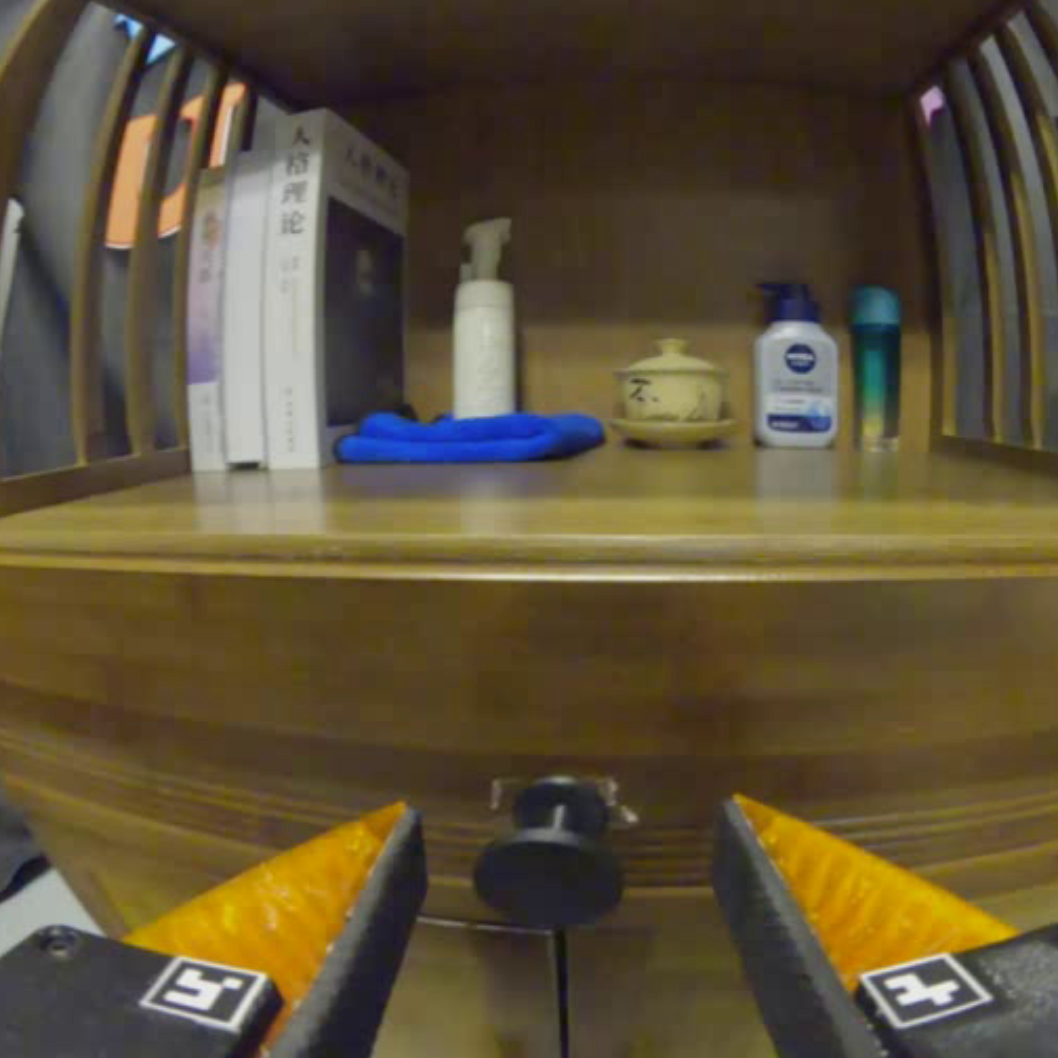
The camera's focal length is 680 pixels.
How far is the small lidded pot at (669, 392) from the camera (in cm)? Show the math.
Real size ≈ 7.0 cm
Edge pixels: (619, 393), (726, 393)
Apparent size = 726 - 619 = 107 px
Depth = focal length × real size / apparent size = 680 × 7.0 / 107 = 44.5 cm
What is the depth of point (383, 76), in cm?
40.2
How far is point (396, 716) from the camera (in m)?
0.19
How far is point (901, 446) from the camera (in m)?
0.48
